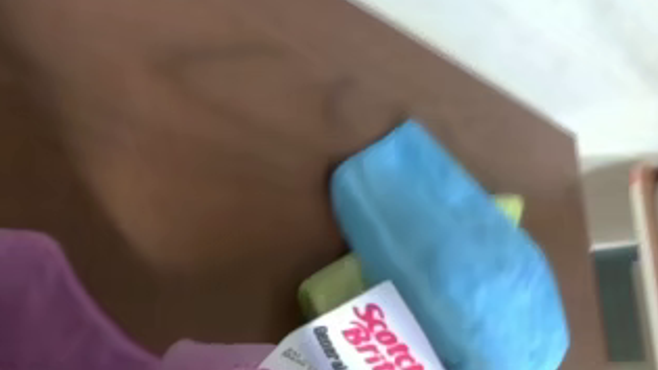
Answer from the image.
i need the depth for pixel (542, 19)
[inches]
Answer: The depth is 24.1in.
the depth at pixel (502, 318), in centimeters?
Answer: Looks like 50.9cm.
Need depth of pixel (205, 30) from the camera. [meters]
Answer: Estimated at 0.379m.
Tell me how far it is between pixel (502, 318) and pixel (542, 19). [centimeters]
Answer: Approximately 27.7cm.
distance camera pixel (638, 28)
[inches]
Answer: 25.8in or so.
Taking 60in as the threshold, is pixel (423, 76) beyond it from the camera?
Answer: Nope.
